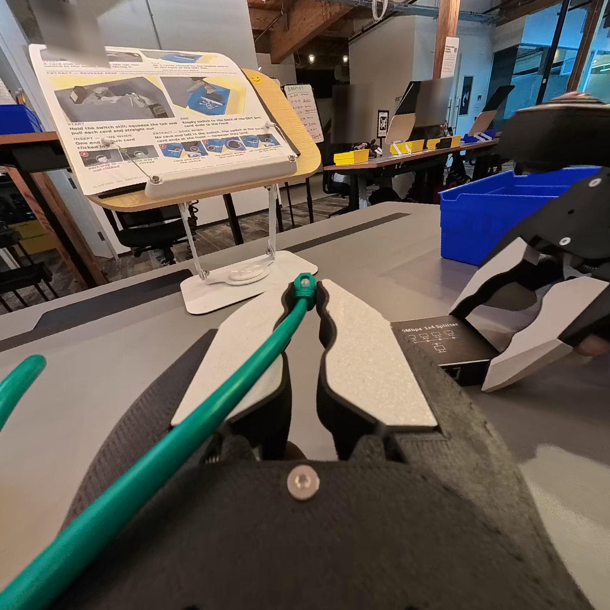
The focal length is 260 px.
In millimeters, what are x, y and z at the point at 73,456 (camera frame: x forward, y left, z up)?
(205, 185, -121)

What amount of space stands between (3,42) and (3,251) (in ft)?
6.576

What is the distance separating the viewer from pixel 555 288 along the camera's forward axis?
174 millimetres

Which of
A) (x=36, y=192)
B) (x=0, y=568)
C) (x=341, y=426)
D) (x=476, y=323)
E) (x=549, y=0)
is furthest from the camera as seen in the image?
(x=549, y=0)

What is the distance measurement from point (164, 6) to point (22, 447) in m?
5.134

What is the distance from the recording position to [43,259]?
400.5cm

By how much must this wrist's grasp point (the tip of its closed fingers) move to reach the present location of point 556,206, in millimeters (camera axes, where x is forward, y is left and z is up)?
(46, -185, 62)

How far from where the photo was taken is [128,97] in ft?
1.152

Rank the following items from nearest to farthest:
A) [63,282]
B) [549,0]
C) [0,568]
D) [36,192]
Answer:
[0,568], [36,192], [63,282], [549,0]

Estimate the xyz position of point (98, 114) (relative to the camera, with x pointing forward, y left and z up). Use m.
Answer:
(0.328, 0.264, 0.244)

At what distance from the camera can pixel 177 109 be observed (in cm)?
37.0

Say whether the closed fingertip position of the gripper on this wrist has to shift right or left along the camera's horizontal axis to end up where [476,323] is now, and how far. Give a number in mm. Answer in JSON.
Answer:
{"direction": "right", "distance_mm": 183}

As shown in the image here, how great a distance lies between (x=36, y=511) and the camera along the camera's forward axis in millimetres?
173

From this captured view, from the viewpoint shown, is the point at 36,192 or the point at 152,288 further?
the point at 36,192

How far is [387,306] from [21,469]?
0.373m

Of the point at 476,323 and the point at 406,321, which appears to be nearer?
the point at 406,321

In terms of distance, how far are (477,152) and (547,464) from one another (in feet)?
12.411

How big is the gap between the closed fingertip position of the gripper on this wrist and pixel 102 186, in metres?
0.306

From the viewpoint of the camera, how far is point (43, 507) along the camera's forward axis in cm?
17.5

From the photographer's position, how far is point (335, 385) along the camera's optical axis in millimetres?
72

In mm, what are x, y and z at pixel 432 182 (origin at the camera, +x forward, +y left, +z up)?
(3108, -1545, 1491)

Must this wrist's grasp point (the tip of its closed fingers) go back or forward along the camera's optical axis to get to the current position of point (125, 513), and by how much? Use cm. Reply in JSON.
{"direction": "back", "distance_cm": 9.9}

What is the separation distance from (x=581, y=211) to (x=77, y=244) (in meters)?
2.848

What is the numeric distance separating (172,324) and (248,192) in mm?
4706

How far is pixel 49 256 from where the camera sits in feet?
13.437

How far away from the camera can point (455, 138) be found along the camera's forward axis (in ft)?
8.815

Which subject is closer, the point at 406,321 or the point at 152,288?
the point at 406,321
